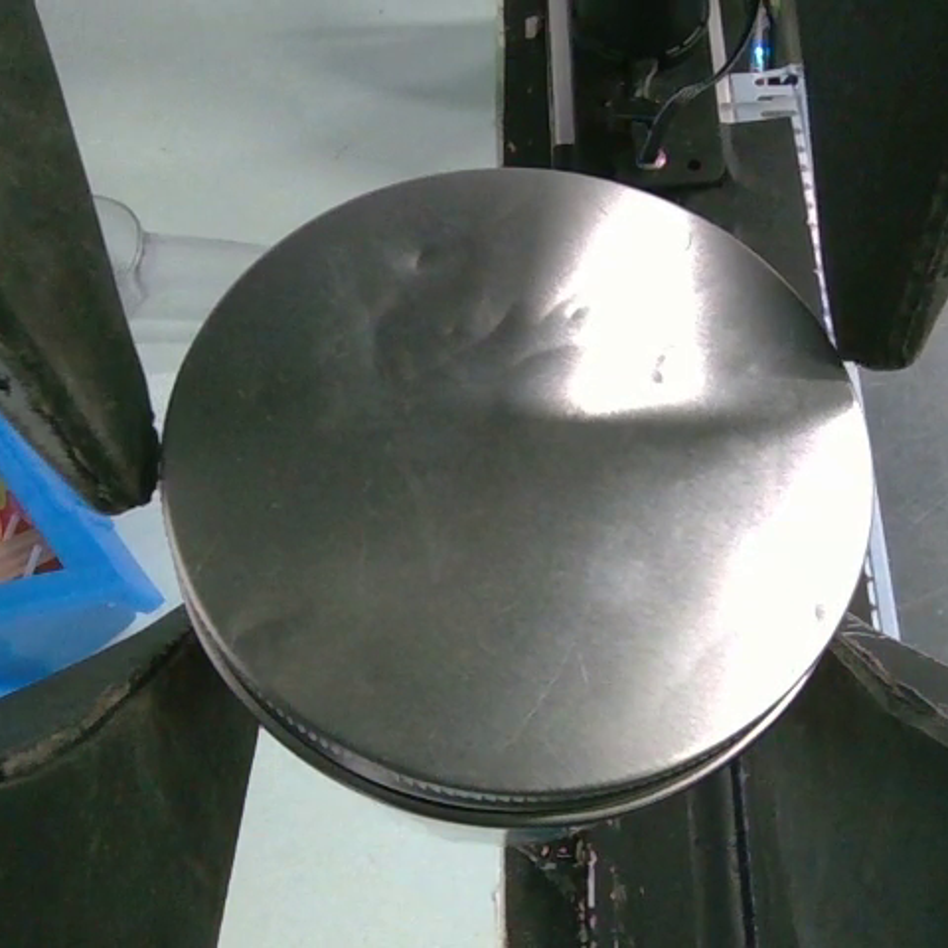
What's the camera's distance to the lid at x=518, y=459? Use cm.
9.6 centimetres
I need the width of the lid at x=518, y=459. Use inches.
3.1 inches
